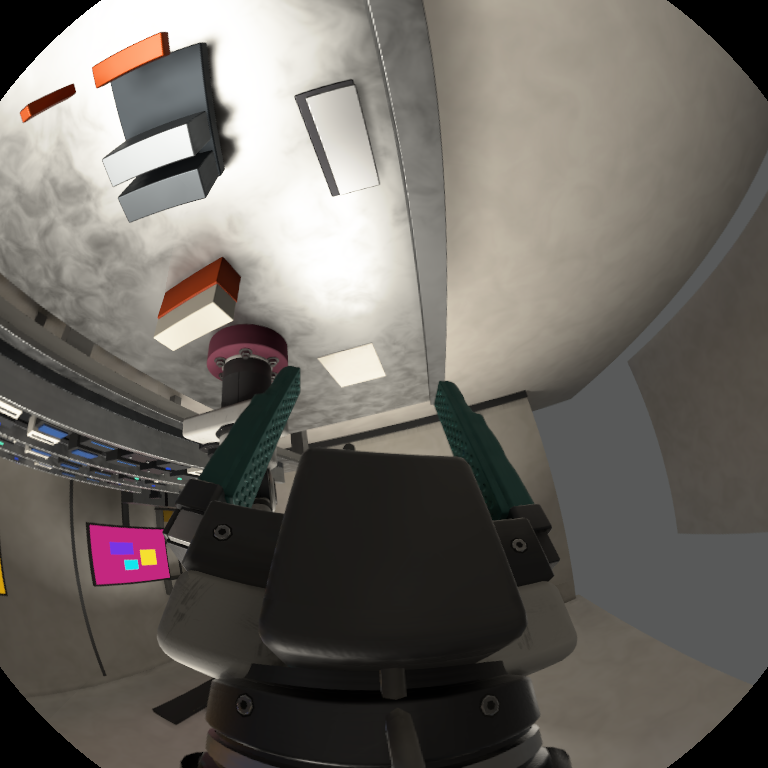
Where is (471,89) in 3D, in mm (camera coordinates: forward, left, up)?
(639, -331, 1114)

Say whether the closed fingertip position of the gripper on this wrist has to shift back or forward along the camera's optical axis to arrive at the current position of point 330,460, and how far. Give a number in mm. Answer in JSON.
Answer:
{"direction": "back", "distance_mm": 122}

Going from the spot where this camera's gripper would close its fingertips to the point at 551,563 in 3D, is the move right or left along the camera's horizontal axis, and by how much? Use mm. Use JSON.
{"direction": "right", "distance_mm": 56}

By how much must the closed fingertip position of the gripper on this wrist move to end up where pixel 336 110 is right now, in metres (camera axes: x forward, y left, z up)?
(0.018, 0.037, 0.267)

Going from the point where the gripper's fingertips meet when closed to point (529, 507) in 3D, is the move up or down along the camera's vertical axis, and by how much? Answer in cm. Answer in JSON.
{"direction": "down", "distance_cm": 3.8}

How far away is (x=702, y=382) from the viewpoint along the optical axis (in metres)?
2.357

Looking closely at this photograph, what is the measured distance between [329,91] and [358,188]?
12.5cm

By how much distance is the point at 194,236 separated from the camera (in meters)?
0.290

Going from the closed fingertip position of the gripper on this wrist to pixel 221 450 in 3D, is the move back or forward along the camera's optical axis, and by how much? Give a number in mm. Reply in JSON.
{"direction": "back", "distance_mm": 82}

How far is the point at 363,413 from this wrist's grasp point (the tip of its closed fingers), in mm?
890

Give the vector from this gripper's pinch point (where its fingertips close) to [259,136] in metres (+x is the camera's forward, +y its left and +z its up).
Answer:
(0.035, 0.123, 0.263)

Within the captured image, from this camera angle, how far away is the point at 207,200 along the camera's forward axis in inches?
9.93

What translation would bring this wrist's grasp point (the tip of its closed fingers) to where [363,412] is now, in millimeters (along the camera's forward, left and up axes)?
(871, 66, -102)

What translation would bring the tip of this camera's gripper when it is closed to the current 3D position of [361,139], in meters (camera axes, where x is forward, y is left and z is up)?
(0.054, 0.015, 0.255)

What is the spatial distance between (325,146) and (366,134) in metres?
0.044

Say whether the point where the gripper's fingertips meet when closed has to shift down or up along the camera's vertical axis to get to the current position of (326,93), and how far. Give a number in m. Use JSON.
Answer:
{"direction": "up", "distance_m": 0.274}

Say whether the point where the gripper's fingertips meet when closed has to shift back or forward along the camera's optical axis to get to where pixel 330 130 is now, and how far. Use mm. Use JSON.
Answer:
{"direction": "forward", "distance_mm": 38}

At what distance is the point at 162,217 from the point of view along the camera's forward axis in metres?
0.245

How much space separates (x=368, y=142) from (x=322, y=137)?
0.160ft

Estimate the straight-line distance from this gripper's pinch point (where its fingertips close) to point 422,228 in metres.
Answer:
0.290
